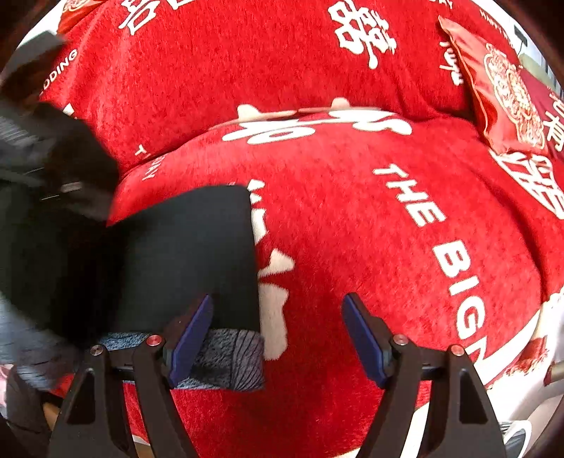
I'd like the distance from the camera to the spot at pixel x=359, y=266. Give it in cm. Answer in JSON. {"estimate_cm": 16.8}
I'd like the distance from the camera to the spot at pixel x=429, y=389. Give it in cm. Answer in JSON. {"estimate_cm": 10.5}
I'd like the distance from the camera to the spot at pixel x=461, y=196. Give it in cm. Answer in JSON. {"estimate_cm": 19.7}
I'd like the distance from the camera to the spot at pixel x=336, y=317. Give it in cm. Answer in JSON. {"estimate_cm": 14.9}
I'd like the distance from the camera to the spot at pixel x=218, y=383. Give it in cm. Answer in JSON. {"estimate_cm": 10.0}
I'd like the distance from the camera to the spot at pixel x=217, y=275. Give it in cm. Answer in JSON. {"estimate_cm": 14.1}
What's the spatial distance between the spot at pixel x=217, y=275 and the spot at pixel x=336, y=317? Give it in cm. Answer in JSON. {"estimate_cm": 9.0}
